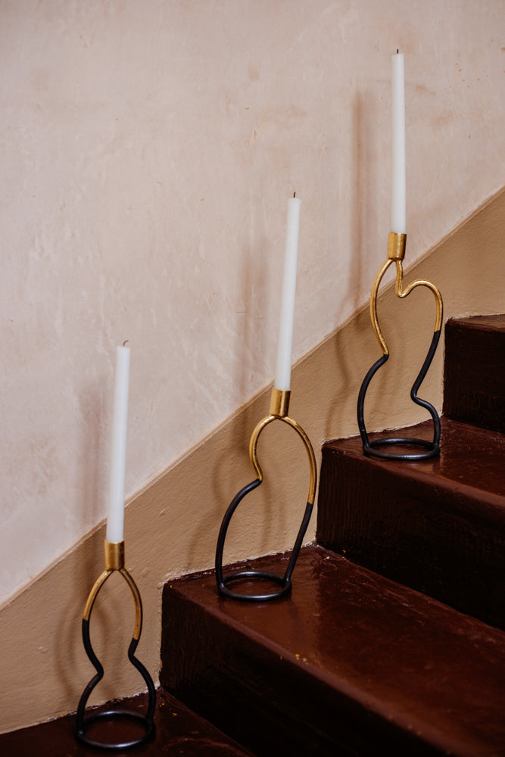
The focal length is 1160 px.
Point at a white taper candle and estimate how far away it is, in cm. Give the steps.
Position in the image: (119, 447)
Edge pixels: (116, 541), (123, 346)
Size in pixels = √((123 - 116)² + (541 - 346)²) = 195 px
Real size ≈ 20.6 cm
Distance from the camera = focal length · real size / size in pixels = 1160 · 20.6 / 195 = 122.5 cm
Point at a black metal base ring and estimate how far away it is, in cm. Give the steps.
Position in the image: (110, 717)
Edge pixels: (76, 733), (154, 727)
Size in pixels = √((154 - 76)² + (733 - 727)²) = 78 px
Real size ≈ 8.6 cm
Distance from the camera = focal length · real size / size in pixels = 1160 · 8.6 / 78 = 127.9 cm
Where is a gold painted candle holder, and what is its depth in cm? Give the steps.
Position in the image: (400, 291)
Edge pixels: (400, 235), (400, 459)
Size in pixels = 459 - 235 = 224 px
Real size ≈ 27.3 cm
Distance from the camera = focal length · real size / size in pixels = 1160 · 27.3 / 224 = 141.4 cm
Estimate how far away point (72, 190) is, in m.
1.254
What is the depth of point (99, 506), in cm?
132.2
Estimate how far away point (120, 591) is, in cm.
134.6
